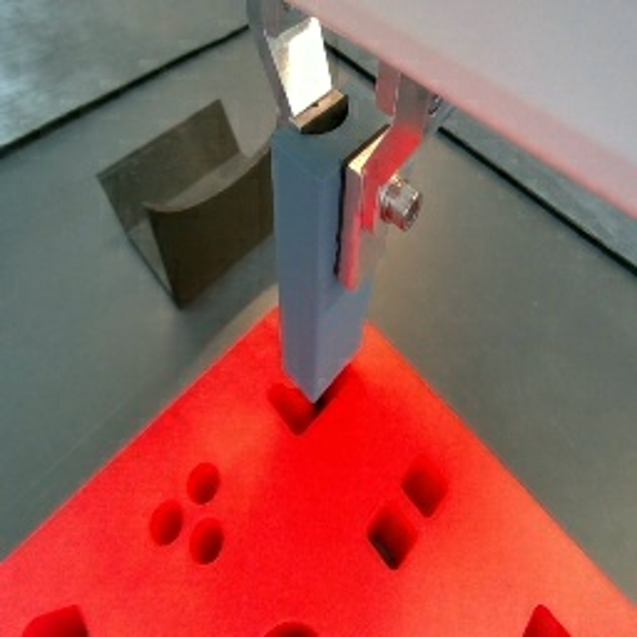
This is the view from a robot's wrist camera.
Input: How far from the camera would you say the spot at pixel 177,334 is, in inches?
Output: 11.1
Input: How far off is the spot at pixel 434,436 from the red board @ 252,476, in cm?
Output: 9.2
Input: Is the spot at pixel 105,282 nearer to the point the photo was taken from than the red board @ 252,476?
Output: no
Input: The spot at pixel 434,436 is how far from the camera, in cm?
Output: 19.7
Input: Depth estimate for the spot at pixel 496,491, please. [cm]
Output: 18.6
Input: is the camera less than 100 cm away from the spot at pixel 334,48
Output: yes
